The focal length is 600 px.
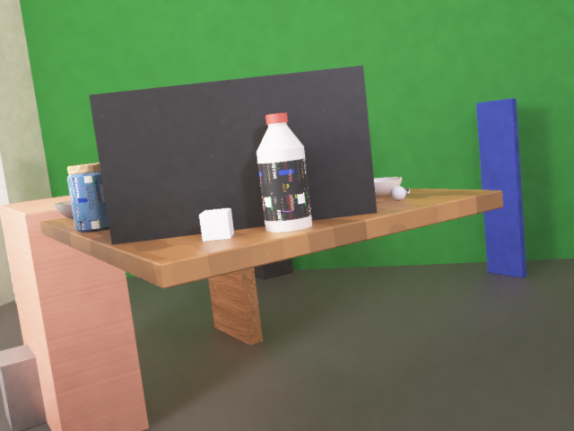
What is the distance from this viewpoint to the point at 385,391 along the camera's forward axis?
2.171m

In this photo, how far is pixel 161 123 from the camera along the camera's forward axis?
2.860 feet

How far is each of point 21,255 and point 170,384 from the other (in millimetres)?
810

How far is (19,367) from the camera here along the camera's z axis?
7.113 ft

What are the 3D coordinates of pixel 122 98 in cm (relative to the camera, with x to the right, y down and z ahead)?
(-23.7, -16.9, 86.4)

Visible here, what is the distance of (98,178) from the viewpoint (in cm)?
105.6

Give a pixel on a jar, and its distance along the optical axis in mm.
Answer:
[87,197], 1052 mm

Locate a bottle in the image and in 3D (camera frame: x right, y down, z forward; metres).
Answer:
(283, 178), at (-0.004, -0.051, 0.821)

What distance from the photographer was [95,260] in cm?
195.9

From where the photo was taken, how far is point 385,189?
1084mm

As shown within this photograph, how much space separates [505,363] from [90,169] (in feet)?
6.035

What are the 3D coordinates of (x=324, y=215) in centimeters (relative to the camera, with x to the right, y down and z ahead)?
(5.6, -0.1, 90.4)

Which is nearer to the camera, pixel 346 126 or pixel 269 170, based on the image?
pixel 269 170

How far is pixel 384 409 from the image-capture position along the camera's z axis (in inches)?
80.38

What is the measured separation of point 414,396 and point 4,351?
1.551 metres

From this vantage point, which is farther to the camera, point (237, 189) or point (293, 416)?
point (293, 416)

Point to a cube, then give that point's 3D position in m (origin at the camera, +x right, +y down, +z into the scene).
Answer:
(216,224), at (-0.096, 0.013, 0.818)

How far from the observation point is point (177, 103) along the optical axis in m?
0.870

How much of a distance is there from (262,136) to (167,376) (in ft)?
6.267
